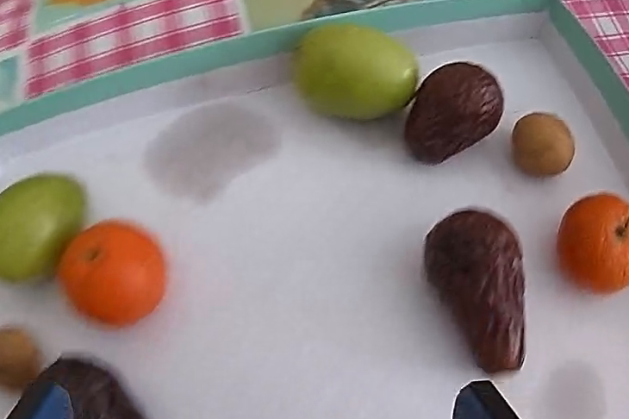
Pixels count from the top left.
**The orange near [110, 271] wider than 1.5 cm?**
Yes.

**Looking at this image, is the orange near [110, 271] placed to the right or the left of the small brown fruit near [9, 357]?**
Right.

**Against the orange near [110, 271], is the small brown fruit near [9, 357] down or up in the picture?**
Down.

